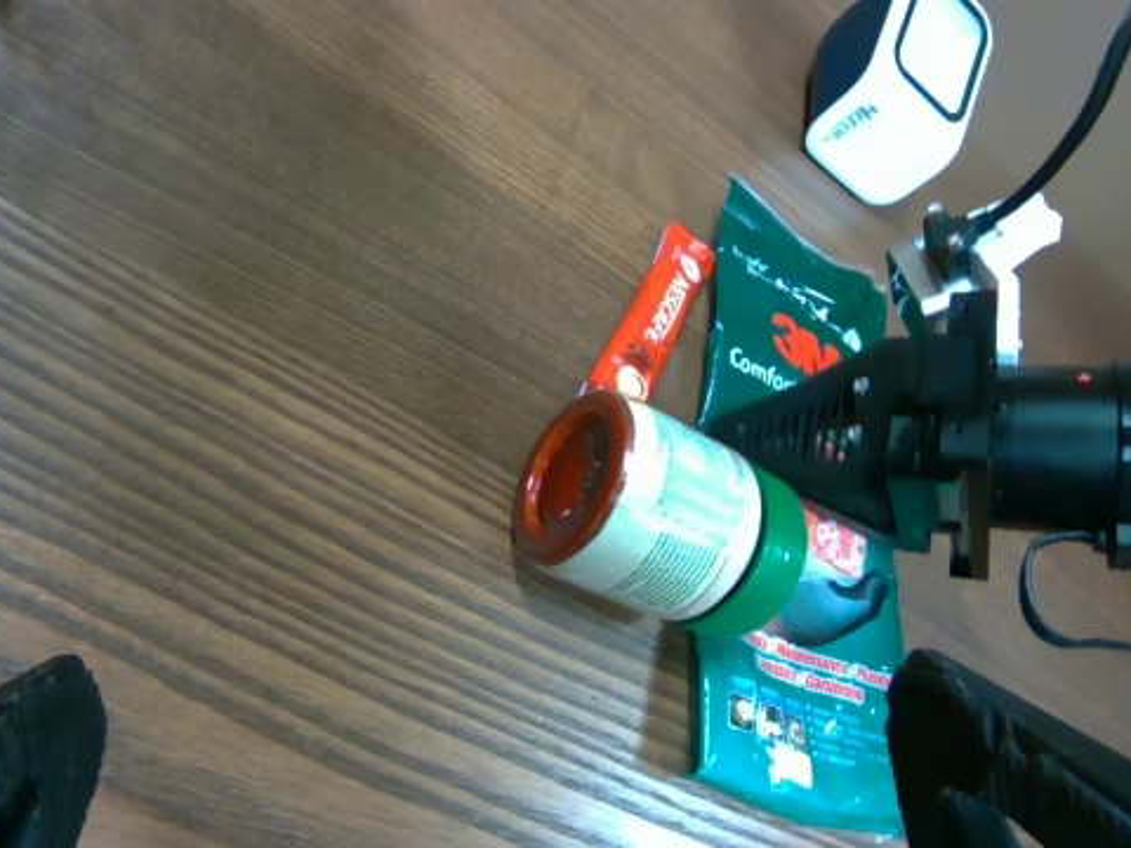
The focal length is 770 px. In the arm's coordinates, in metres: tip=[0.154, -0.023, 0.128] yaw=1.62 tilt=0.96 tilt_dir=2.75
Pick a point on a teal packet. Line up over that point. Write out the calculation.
Teal packet: pixel (797, 674)
Going straight down, the gripper lands at: (221, 708)
Offset right in the image ~ 0.228 m
Offset up in the image ~ 0.018 m
Image right, in the arm's axes = (cos(yaw), sin(yaw)) = (cos(1.62), sin(1.62)) = (-0.049, 0.999)
Image up, in the arm's axes = (-sin(yaw), cos(yaw)) = (-0.999, -0.049)
Move = offset right * image right + offset up * image up = 0.228 * (-0.049, 0.999) + 0.018 * (-0.999, -0.049) = (-0.029, 0.227) m
Target = tip + move = (0.154, -0.023) + (-0.029, 0.227) = (0.125, 0.204) m
Length of the move = sqrt((-0.029)**2 + 0.227**2) = 0.229 m
Lined up before moving (within 0.02 m)? 0.229 >= 0.02, so no
